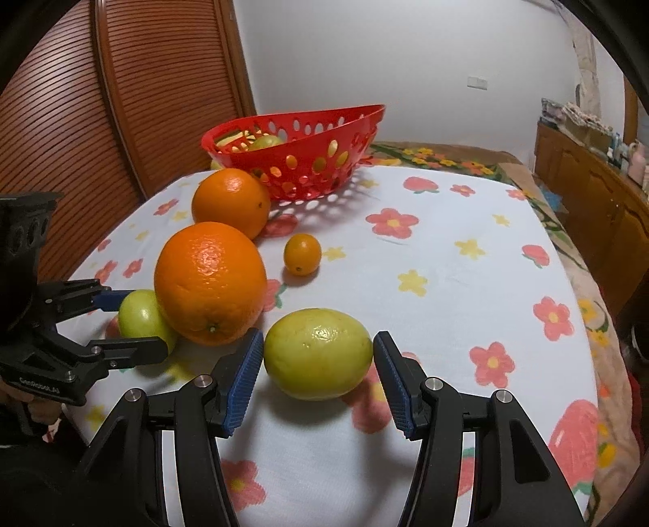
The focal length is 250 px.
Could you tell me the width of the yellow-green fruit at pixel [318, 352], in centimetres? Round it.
Around 5 cm, I'd say.

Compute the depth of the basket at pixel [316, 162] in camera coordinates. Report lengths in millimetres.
Maybe 232 mm.

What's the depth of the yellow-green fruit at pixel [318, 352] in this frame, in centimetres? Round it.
Roughly 10 cm from the viewpoint.

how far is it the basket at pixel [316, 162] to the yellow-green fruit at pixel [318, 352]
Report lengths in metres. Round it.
Roughly 0.19 m.

